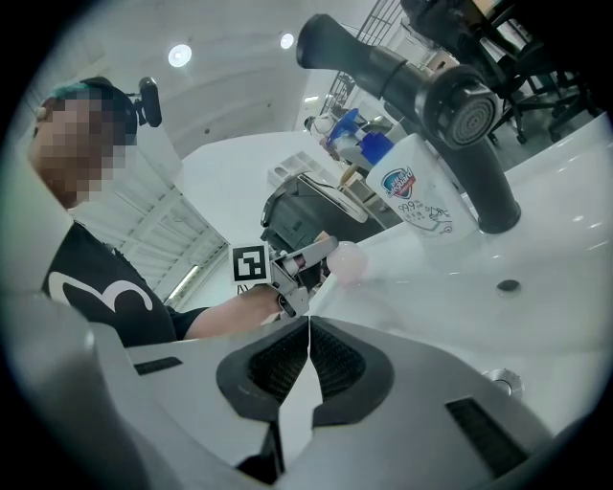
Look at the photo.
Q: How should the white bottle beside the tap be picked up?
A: Grip it gently around the sides of its body and keep it clear of the black tap while lifting.
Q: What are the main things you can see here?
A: Gripper jaws, sink, black tap, white bottle, pink round object, person, marker, office chairs
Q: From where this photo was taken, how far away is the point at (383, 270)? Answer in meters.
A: roughly 0.207 m
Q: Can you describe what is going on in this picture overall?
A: A gripper with dark, closed jaws is held over a glossy white sink with a black tap. A person in a black T-shirt and a head-mounted device stands at the left, with another gripper bearing a square black-and-white marker near a pale pink round object. Behind them is a bright indoor room with white walls, ceiling lights and black office chairs.
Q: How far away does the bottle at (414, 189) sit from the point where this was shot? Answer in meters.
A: roughly 0.109 m
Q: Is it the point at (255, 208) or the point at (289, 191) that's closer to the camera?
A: the point at (289, 191)
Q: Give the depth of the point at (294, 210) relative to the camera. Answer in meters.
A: roughly 1.189 m
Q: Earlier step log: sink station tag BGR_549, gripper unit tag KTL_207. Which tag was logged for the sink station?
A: BGR_549
